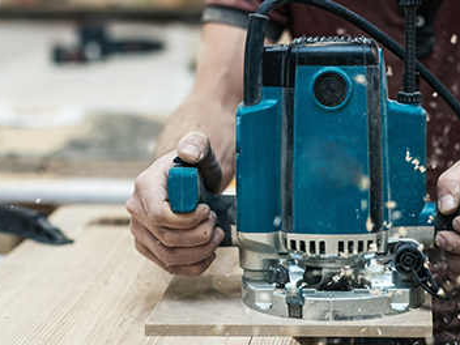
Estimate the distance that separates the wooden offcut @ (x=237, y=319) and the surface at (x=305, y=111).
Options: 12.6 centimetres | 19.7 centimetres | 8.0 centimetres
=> 19.7 centimetres
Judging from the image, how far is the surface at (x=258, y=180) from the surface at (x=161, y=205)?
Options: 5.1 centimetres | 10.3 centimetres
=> 10.3 centimetres
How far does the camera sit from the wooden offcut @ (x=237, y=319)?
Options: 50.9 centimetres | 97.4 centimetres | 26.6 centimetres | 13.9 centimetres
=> 97.4 centimetres
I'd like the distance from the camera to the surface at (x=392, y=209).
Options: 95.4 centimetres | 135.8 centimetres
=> 95.4 centimetres
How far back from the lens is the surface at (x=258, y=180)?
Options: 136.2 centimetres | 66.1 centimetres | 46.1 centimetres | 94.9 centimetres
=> 94.9 centimetres
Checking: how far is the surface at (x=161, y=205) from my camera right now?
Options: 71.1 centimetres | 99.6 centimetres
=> 99.6 centimetres
